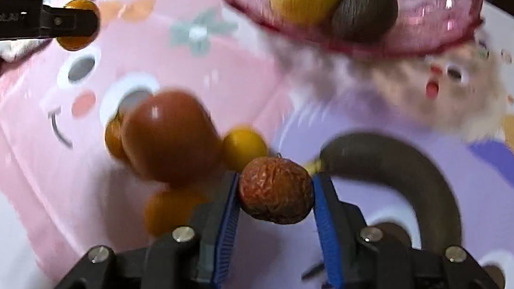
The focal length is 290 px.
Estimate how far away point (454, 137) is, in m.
0.213
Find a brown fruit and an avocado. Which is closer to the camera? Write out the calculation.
Brown fruit: pixel (275, 189), depth ~ 10.2 cm
Avocado: pixel (364, 15), depth ~ 22.9 cm
Compare the depths: 10.2 < 22.9
Answer: brown fruit
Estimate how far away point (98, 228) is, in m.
0.184
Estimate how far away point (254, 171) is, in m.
0.110
